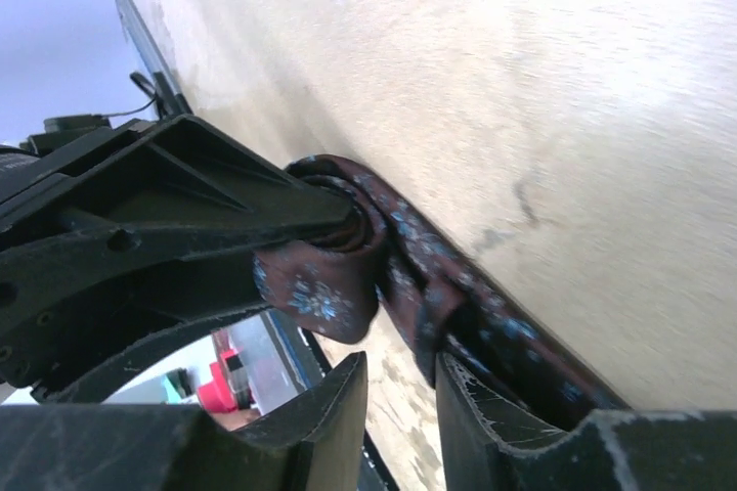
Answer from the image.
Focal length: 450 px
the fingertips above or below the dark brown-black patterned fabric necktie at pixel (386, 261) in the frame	below
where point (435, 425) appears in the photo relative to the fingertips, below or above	below
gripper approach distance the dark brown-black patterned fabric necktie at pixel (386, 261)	4.1 cm
